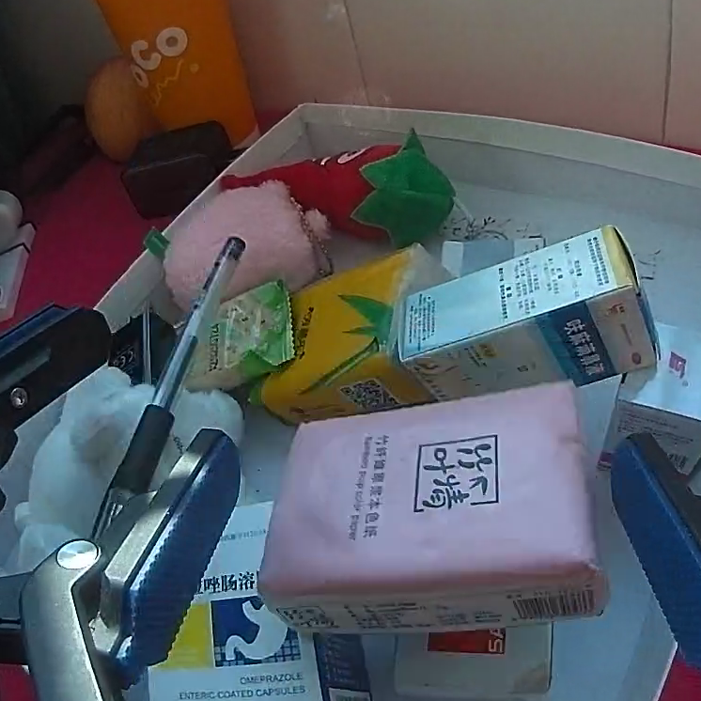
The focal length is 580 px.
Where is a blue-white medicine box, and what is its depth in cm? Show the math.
Pixel: (523, 312)
Opposite edges: (406, 369), (642, 292)
Size in pixels = √((642 - 406)² + (369 - 292)²) = 248 px
Actual size ≈ 6.8 cm
Distance = focal length × actual size / size in pixels = 580 × 6.8 / 248 = 15.9 cm
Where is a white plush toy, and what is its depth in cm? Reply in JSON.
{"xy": [84, 443], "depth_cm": 16.7}
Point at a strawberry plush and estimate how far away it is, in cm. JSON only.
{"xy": [354, 188], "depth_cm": 26.0}
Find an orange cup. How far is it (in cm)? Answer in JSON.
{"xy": [177, 49], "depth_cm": 30.0}
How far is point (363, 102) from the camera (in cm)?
38.5
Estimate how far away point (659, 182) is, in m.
0.260
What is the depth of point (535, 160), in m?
0.287
